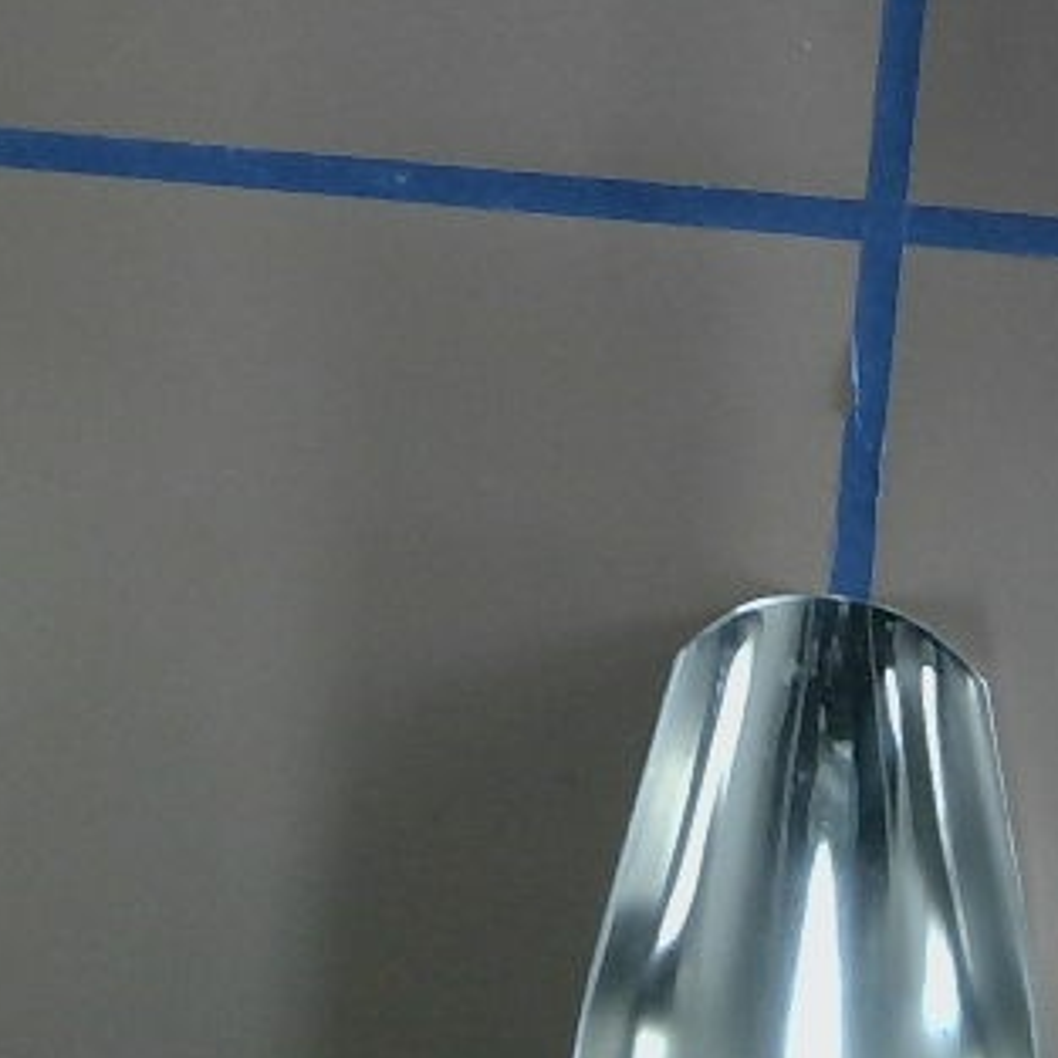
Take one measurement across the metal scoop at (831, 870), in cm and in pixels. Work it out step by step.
Real size: about 8.9 cm
Edge pixels: (620, 870), (1015, 870)
Size in the image = 1015 - 620 = 395 px
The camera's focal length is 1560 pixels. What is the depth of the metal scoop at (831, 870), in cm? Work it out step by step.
Distance = focal length * real size / size in the image = 1560 * 8.9 / 395 = 35.1 cm
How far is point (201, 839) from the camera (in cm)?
37.6
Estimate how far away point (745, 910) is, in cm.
34.5
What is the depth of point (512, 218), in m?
0.383
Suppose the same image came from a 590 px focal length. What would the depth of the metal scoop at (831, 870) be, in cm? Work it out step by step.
Distance = focal length * real size / size in the image = 590 * 8.9 / 395 = 13.3 cm
